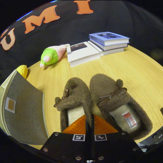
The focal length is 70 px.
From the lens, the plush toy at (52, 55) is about 36.8 centimetres away.
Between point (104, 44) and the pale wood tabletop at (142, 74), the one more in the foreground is the pale wood tabletop at (142, 74).
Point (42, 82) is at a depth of 35.8 centimetres.
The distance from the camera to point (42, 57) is 37.6 centimetres.
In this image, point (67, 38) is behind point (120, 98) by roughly 46.2 centimetres.
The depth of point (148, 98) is 15.2 centimetres.
